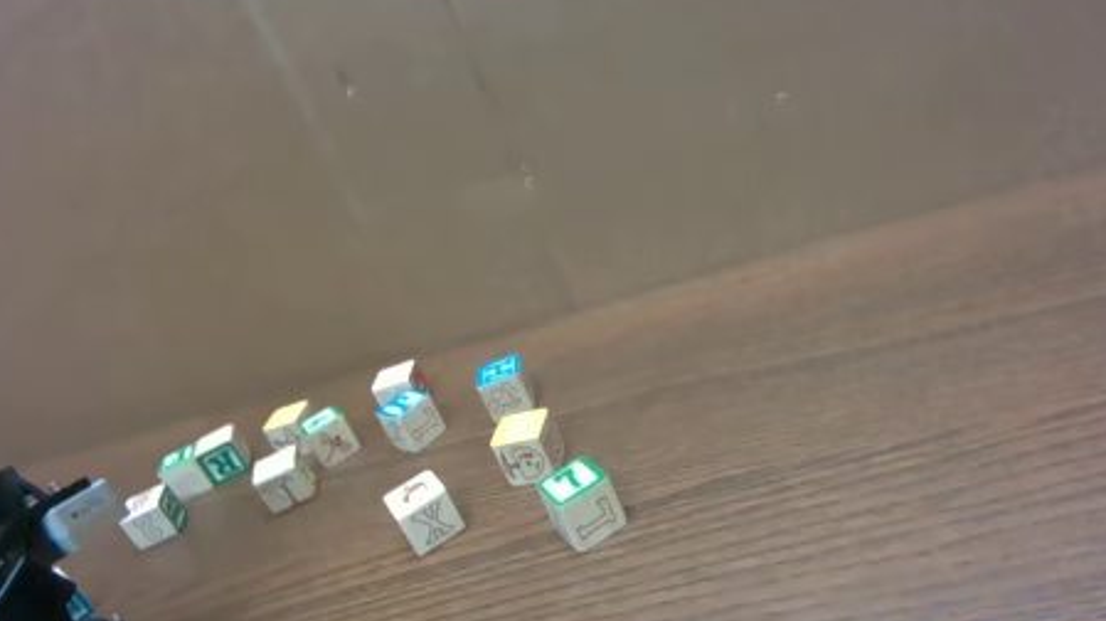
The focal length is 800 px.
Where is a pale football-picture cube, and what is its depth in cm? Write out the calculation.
Location: (419, 501)
Edge pixels: (406, 481), (442, 540)
Apparent size = sqrt((442 - 406)^2 + (540 - 481)^2) = 69 px
True size ≈ 3.8 cm
Depth = focal length * true size / apparent size = 800 * 3.8 / 69 = 44.1 cm
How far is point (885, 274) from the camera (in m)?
0.510
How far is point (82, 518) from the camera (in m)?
0.381
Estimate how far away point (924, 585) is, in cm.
30.2
